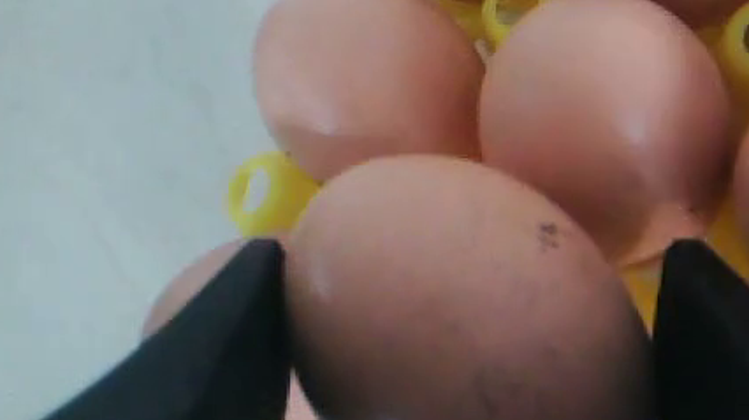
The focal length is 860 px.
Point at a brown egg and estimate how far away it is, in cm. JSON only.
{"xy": [473, 347], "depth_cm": 9.5}
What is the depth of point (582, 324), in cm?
9.9
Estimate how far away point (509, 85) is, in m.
0.14
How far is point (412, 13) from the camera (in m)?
0.17
